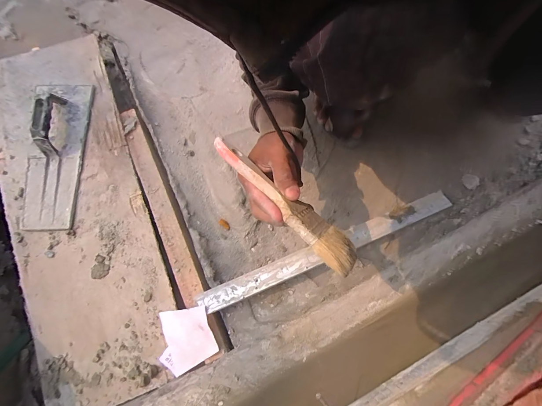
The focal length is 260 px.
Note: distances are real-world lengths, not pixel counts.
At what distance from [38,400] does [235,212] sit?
487 millimetres

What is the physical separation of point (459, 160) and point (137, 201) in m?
0.64

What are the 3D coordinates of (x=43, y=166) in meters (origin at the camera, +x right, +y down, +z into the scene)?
(-0.433, -0.069, 0.495)

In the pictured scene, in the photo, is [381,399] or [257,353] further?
[257,353]

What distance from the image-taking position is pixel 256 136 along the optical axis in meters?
0.53

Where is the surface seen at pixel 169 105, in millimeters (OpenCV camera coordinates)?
(-216, -207, 553)

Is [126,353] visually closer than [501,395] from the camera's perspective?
No

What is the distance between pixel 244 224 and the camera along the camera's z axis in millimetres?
463

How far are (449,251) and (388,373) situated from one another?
25.6cm

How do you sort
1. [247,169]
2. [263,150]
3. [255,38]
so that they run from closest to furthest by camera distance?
[255,38], [247,169], [263,150]

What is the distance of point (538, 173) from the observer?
489 millimetres

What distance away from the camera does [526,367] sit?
18.2 centimetres

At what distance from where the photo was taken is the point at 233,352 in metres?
0.39

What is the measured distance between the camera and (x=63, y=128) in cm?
51.1

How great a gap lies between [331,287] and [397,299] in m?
0.10

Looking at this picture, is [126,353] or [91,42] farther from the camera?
[91,42]

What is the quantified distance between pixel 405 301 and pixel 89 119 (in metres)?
0.66

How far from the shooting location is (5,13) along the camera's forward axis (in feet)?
2.25

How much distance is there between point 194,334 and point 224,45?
23.84 inches

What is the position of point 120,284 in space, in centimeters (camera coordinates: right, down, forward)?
(-26.7, 14.5, 46.1)

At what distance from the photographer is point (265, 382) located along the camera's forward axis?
0.37m

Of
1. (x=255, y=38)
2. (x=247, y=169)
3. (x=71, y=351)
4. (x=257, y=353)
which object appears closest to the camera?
(x=255, y=38)

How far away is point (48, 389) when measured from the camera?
0.42 m
